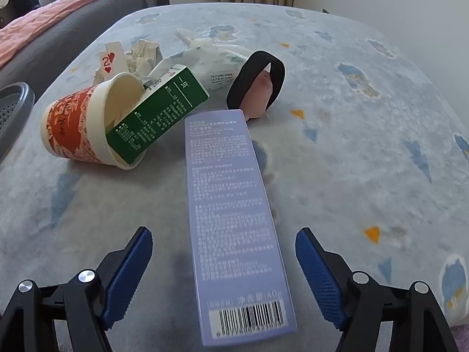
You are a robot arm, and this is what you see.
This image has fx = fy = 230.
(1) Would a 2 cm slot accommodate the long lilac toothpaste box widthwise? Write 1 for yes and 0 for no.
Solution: 0
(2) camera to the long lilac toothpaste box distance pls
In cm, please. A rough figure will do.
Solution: 9 cm
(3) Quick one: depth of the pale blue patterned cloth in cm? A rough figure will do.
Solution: 18 cm
